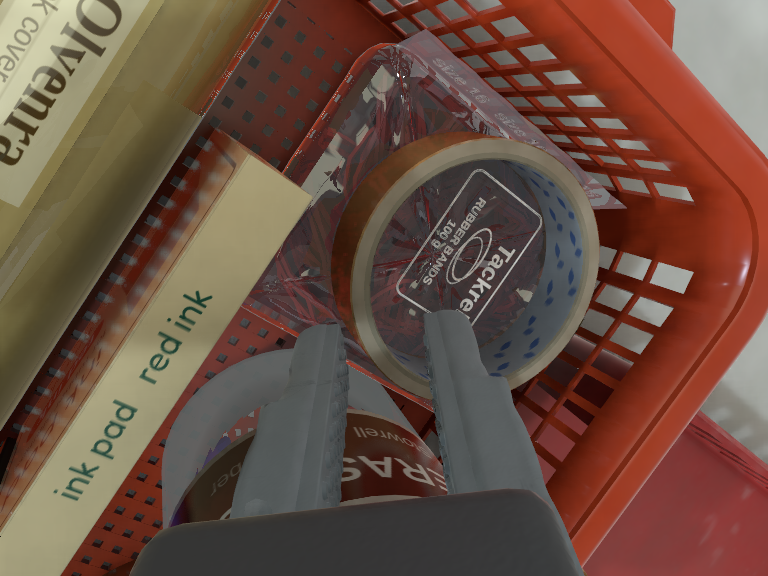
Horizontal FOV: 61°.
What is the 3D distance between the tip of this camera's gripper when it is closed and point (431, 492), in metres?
0.040

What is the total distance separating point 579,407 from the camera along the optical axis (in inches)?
9.95

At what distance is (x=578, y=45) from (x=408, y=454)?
0.121 m

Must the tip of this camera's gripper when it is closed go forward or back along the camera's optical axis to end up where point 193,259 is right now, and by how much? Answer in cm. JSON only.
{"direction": "back", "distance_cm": 1.9}

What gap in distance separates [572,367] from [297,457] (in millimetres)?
183

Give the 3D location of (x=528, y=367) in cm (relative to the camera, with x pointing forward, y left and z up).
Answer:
(22.6, -5.0, -2.8)

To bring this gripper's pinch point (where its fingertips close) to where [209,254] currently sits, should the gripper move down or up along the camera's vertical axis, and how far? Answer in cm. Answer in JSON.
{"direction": "up", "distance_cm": 2.3}

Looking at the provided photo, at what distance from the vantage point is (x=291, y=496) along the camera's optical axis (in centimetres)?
10.1

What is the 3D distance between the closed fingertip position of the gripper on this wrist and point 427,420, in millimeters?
125

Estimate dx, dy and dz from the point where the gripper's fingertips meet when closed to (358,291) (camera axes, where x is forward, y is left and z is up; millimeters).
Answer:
(28, 8, 14)

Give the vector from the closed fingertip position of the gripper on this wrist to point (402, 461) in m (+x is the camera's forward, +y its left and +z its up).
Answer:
(0.014, -0.005, -0.033)

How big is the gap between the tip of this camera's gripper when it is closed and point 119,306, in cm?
7.9

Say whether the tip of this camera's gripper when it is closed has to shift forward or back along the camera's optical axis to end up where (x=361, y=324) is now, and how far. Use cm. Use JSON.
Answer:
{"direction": "forward", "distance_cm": 3.2}

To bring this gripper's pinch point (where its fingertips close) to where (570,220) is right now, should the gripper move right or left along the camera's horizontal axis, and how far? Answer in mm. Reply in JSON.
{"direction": "right", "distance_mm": 63}

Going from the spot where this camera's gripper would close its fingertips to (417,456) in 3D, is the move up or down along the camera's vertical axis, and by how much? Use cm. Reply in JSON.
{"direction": "down", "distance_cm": 3.4}

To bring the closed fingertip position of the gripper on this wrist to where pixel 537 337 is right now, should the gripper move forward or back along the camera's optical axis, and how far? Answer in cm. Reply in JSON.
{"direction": "forward", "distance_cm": 6.4}

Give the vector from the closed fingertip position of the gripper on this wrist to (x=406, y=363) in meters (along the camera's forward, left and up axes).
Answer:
(0.052, -0.007, -0.010)

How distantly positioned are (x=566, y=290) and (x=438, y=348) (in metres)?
0.100

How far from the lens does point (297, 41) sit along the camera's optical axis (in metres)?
0.223

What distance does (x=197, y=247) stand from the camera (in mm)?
148
